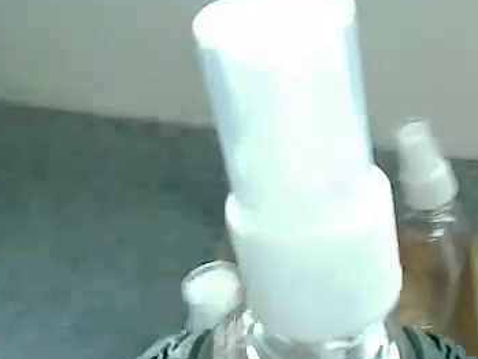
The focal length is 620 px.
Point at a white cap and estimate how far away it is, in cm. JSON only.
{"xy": [429, 184], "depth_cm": 28.6}
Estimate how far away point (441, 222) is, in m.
0.307
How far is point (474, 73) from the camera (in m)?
0.438
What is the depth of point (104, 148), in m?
0.496
